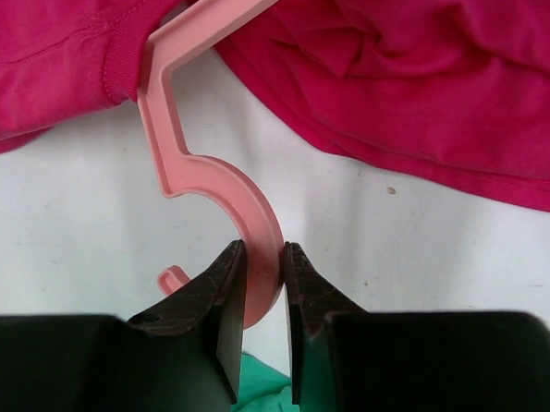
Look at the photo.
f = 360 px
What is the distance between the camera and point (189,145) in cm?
23.9 cm
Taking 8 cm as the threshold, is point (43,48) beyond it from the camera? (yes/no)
yes
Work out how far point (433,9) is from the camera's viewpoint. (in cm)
15.8 cm
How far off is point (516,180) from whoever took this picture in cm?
20.0 cm
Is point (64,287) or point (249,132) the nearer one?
point (249,132)
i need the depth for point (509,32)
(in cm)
16.5 cm
